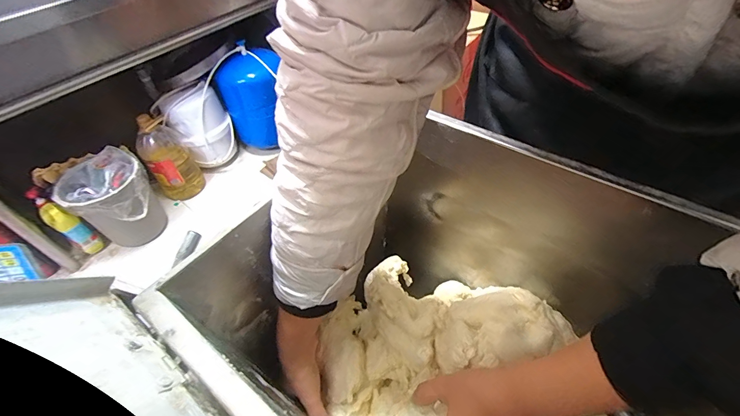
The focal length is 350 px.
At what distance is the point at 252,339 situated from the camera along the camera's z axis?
0.41m

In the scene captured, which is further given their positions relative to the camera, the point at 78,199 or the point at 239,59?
the point at 239,59

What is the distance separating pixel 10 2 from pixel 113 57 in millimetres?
497

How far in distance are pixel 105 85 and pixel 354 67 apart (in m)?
1.35

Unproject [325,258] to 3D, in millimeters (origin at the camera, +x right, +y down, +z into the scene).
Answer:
(-38, 44, 305)

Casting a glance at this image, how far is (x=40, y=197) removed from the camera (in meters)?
1.23

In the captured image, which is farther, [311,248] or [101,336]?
[311,248]

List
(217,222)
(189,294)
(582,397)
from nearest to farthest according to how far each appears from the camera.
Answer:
(582,397)
(189,294)
(217,222)

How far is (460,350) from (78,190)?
4.647 ft

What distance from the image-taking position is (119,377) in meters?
0.20

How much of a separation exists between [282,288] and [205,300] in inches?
2.68

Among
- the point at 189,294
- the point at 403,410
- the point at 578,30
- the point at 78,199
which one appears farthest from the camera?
the point at 78,199

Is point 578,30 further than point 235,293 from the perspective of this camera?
No

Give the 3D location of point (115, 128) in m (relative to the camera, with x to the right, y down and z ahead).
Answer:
(-1.015, -0.319, 1.403)

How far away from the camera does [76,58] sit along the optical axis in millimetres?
1009

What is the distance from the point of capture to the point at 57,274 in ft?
4.26

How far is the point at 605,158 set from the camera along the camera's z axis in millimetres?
444

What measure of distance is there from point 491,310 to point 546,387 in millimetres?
107

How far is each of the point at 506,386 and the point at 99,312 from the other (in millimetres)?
318

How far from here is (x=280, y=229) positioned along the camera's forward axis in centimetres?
29.8

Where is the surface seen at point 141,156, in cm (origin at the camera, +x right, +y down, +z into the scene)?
(-86.6, -19.6, 133.1)

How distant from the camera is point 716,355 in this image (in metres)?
0.21

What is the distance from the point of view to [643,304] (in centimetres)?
25.4
